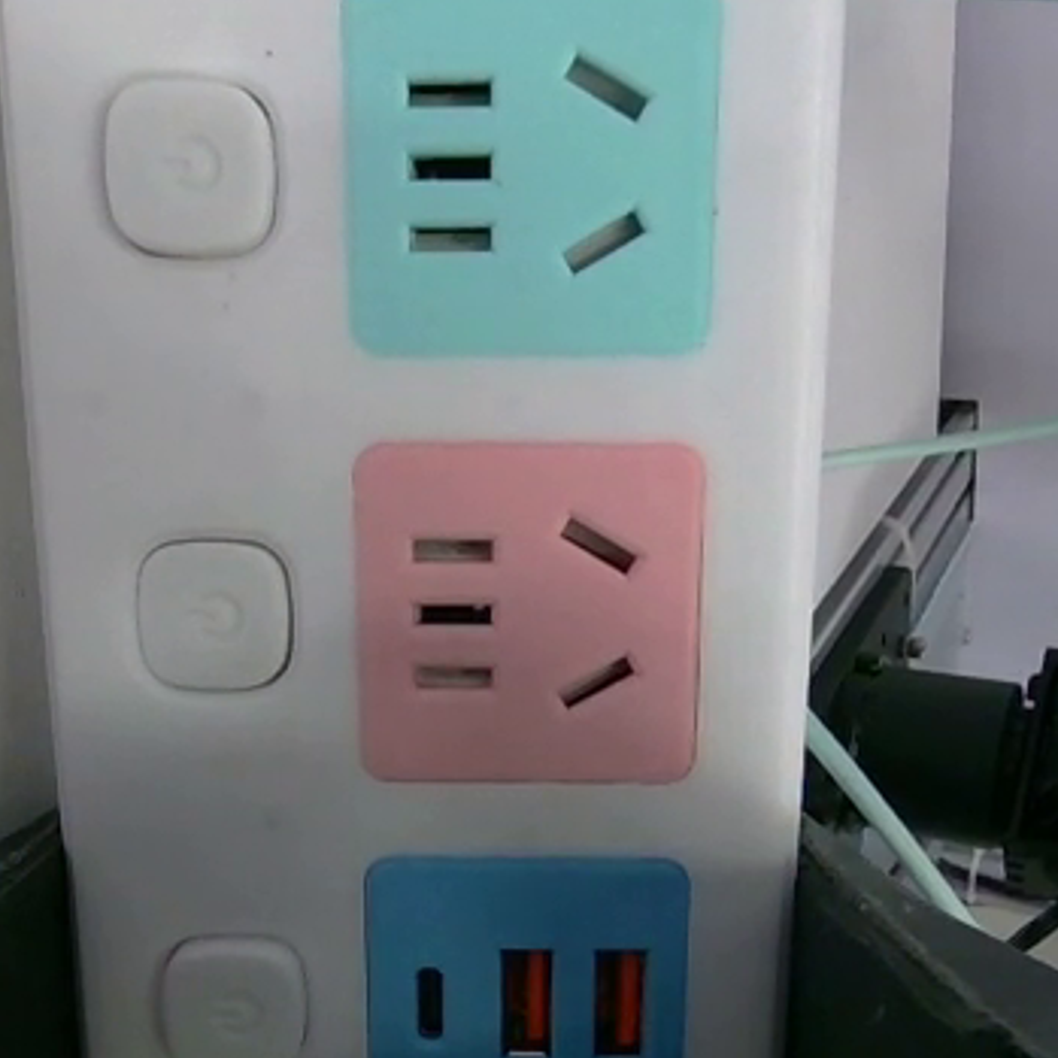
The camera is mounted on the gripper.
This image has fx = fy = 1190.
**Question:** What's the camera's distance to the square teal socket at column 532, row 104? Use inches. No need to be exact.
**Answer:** about 4 in

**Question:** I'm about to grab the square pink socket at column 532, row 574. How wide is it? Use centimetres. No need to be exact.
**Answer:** about 3 cm

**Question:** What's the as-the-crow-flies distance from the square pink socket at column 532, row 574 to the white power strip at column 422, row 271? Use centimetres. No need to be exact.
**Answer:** about 3 cm

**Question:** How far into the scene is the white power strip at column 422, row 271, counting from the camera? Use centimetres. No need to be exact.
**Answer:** about 11 cm

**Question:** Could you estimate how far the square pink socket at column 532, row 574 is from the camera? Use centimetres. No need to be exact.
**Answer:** about 11 cm

